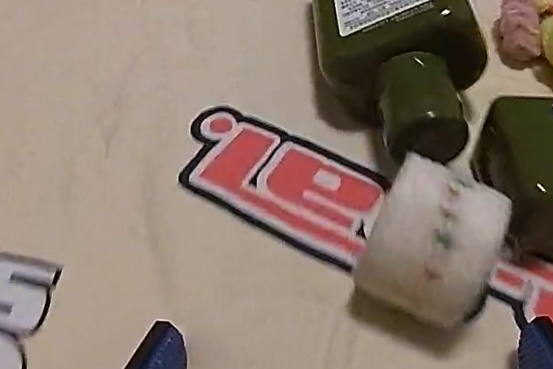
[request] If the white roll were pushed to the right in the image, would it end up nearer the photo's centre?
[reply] No.
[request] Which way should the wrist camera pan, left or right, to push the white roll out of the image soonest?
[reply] Left.
